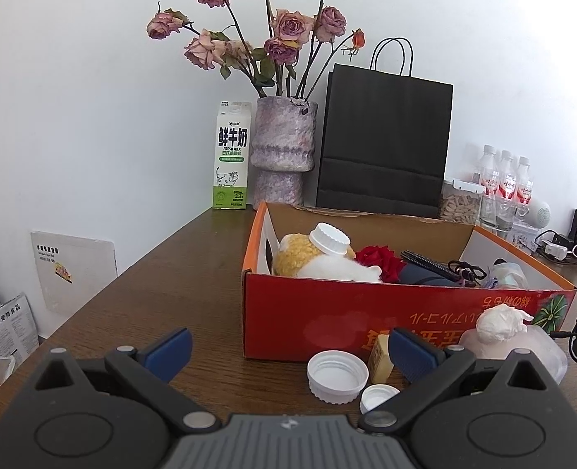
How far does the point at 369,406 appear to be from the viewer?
165 millimetres

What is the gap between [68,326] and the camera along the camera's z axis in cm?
21.8

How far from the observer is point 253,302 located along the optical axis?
19.7 cm

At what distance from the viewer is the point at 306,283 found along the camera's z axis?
19.2cm

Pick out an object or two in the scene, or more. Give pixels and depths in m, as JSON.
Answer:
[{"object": "plush toy", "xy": [326, 266], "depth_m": 0.276}, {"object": "red flower", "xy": [380, 260], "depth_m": 0.299}]

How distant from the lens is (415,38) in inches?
23.21

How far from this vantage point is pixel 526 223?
0.644m

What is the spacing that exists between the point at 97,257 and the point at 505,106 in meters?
1.246

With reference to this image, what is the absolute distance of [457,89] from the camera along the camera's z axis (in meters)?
0.613

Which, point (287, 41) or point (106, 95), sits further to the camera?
point (106, 95)

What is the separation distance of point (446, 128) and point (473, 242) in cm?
26.0

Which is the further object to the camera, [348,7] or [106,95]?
[106,95]

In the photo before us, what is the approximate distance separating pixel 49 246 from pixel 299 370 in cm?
106.7

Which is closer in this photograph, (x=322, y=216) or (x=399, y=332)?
(x=399, y=332)

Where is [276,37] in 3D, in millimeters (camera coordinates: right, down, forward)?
(-21, -338, 451)

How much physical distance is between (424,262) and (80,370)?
351mm

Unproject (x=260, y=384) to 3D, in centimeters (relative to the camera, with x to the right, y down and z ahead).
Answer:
(-1.9, 10.2, 19.3)

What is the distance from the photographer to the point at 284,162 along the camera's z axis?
0.592 metres
